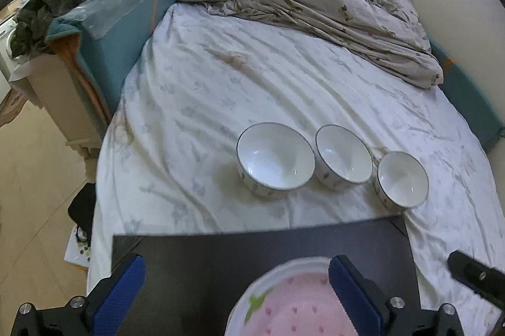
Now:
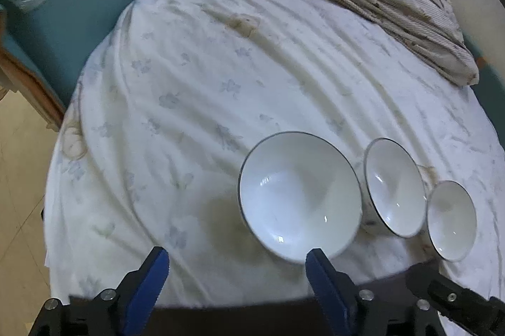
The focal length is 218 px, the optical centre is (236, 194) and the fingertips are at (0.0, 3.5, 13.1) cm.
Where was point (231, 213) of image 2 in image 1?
[233, 174]
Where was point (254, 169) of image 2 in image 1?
[245, 146]
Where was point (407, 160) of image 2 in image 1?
[356, 140]
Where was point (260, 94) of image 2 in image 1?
[248, 107]
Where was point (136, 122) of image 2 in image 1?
[169, 122]
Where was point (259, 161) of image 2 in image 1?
[248, 141]
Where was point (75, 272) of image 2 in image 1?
[120, 217]
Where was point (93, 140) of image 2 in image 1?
[138, 133]
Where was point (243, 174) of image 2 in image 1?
[239, 148]
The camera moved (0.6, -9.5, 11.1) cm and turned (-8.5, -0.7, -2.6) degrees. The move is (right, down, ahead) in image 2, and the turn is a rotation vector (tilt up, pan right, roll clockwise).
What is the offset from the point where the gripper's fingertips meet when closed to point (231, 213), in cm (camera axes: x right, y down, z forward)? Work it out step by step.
Match in image 1: (233, 174)
Lens distortion: small
Corrected for the turn = (233, 174) rotated by (8.5, 0.7, 2.6) degrees = (237, 141)
Shift in y = 141 − 213 = -72 px
Pixels from centre = 141 − 194 = -53 px
Depth = (focal length × move down − pixels from centre × move ahead) / shift = (218 × (-9.5) − (-53) × 11.1) / (-72) = (-2071 − (-588.3)) / (-72) = -1482.7 / (-72) = 20.6 cm
Right of the camera = (x − centre x) × depth / focal length = (231 − 236) × 20.6 / 218 = -0.5 cm
Down from the camera = (y − centre y) × depth / focal length = (213 − 194) × 20.6 / 218 = 1.8 cm
From the fingertips = (right, down, depth) − fingertips = (-0.5, 1.8, 20.6) − (0.0, 3.5, 13.1) = (-0.5, -1.7, 7.5) cm
Is that point where the fingertips would close? no
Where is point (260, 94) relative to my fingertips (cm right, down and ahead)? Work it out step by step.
Match in image 1: (248, 107)
Lens distortion: small
Corrected for the turn = (248, 107) rotated by (8.5, 0.7, 2.6) degrees = (257, 68)
Shift in y = 68 − 94 = -26 px
Pixels from centre = 68 − 194 = -126 px
Depth = (focal length × move down − pixels from centre × move ahead) / shift = (218 × (-9.5) − (-126) × 11.1) / (-26) = (-2071 − (-1398.6)) / (-26) = -672.4 / (-26) = 25.9 cm
Right of the camera ≈ 3.0 cm
Down from the camera ≈ -12.7 cm
From the fingertips = (right, down, depth) − fingertips = (3.0, -12.7, 25.9) − (0.0, 3.5, 13.1) = (3.0, -16.2, 12.8) cm
Is that point where the fingertips would close? no
